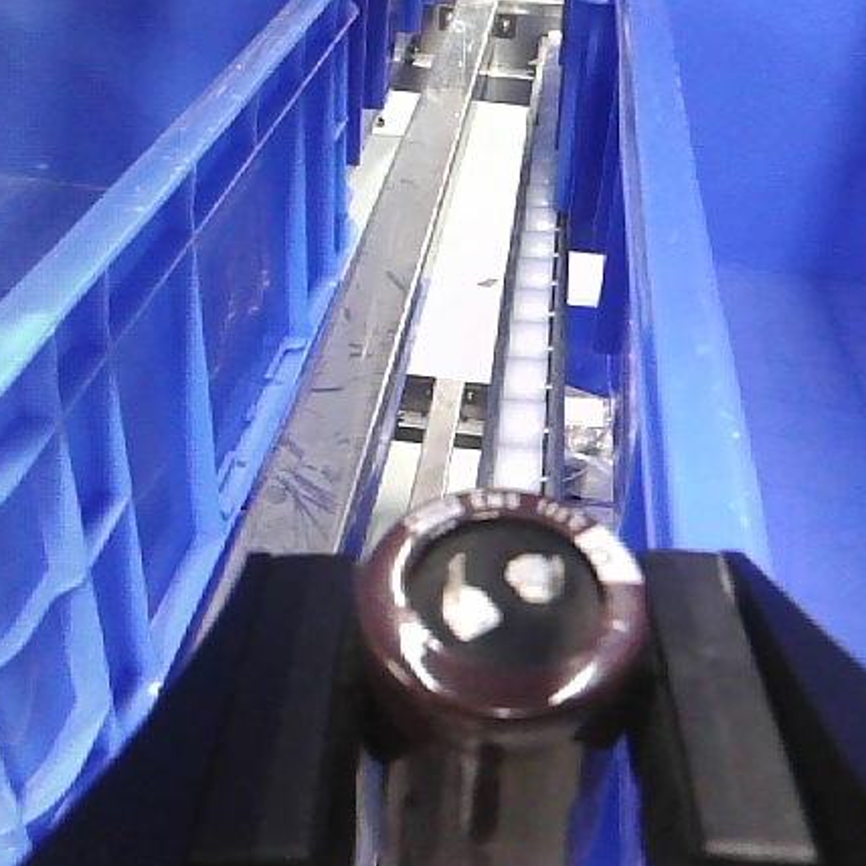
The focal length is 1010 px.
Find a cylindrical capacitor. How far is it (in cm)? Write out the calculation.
Pixel: (500, 599)
Edges: (371, 681), (628, 681)
Size in the image = 628 - 371 = 257 px
Physical size ≈ 2.3 cm
Depth = focal length · physical size / size in the image = 1010 · 2.3 / 257 = 9.0 cm
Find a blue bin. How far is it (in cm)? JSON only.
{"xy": [100, 235], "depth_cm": 23.9}
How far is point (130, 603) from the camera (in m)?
0.29
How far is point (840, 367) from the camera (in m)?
0.49
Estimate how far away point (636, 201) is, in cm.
26.6
